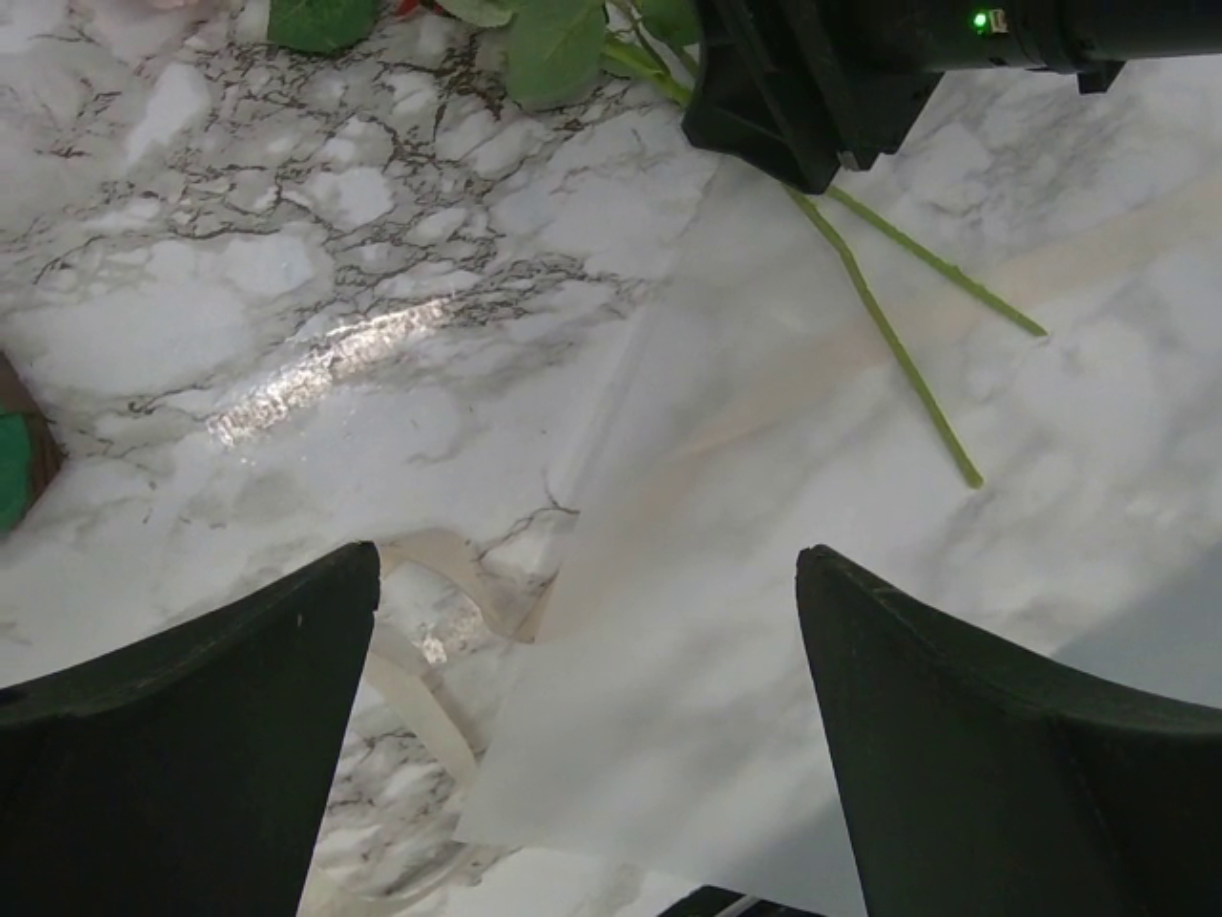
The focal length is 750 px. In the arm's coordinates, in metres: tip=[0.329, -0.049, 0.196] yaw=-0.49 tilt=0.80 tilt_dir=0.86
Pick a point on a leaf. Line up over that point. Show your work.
Leaf: at (558, 33)
Spot straight below the gripper: (512, 473)
Gap right in the image: about 0.015 m
Gap up in the image: about 0.161 m
Image right, in the arm's axes = (cos(yaw), sin(yaw)) = (cos(-0.49), sin(-0.49)) = (0.882, -0.471)
Image up, in the arm's axes = (-sin(yaw), cos(yaw)) = (0.471, 0.882)
Move = gap right * image right + gap up * image up = 0.015 * (0.882, -0.471) + 0.161 * (0.471, 0.882) = (0.089, 0.135) m
Target = tip + move = (0.329, -0.049) + (0.089, 0.135) = (0.418, 0.086) m
Distance to move = sqrt(0.089^2 + 0.135^2) = 0.162 m
Already lined up (within 0.02 m)? 0.162 >= 0.02, so no
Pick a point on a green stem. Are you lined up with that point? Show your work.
Green stem: at (944, 268)
Spot straight below the gripper: (512, 473)
Gap right in the image: about 0.206 m
Gap up in the image: about 0.093 m
Image right, in the arm's axes = (cos(yaw), sin(yaw)) = (cos(-0.49), sin(-0.49)) = (0.882, -0.471)
Image up, in the arm's axes = (-sin(yaw), cos(yaw)) = (0.471, 0.882)
Move = gap right * image right + gap up * image up = 0.206 * (0.882, -0.471) + 0.093 * (0.471, 0.882) = (0.225, -0.015) m
Target = tip + move = (0.329, -0.049) + (0.225, -0.015) = (0.554, -0.064) m
Distance to move = sqrt(0.225^2 + (-0.015)^2) = 0.225 m
Lined up (within 0.02 m)? 0.225 >= 0.02, so no
